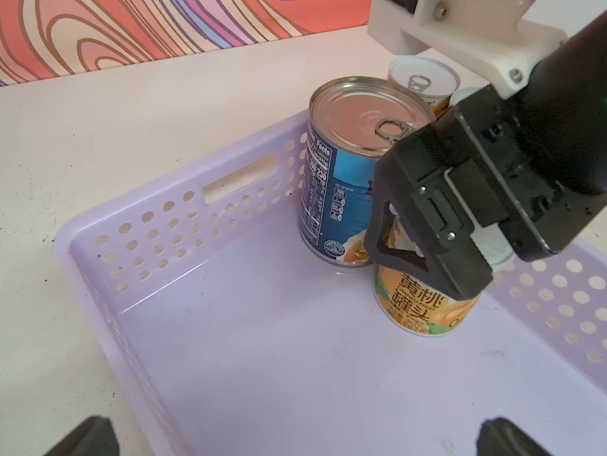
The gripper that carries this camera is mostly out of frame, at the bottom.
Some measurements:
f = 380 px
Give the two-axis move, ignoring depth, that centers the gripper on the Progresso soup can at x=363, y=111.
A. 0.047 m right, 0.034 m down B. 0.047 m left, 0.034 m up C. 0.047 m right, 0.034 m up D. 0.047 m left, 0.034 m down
C
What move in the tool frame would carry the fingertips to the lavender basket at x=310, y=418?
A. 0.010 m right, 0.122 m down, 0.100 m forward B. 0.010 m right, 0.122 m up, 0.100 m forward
A
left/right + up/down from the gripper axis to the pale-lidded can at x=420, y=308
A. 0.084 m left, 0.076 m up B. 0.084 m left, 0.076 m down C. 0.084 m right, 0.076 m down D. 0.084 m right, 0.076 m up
C
